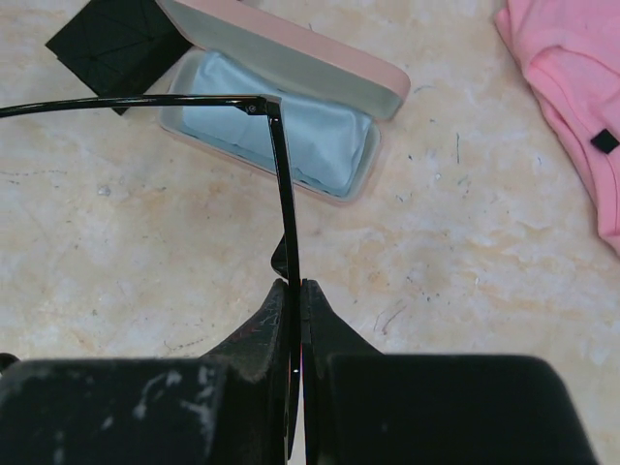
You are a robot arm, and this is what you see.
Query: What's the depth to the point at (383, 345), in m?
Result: It's 0.275 meters away.
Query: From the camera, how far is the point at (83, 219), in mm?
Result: Approximately 280 millimeters.
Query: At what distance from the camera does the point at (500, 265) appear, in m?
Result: I'd say 0.285 meters.
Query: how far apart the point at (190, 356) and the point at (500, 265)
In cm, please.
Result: approx 23.8 centimeters
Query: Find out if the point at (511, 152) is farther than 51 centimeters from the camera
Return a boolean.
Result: False
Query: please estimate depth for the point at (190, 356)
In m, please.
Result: It's about 0.270 meters away.
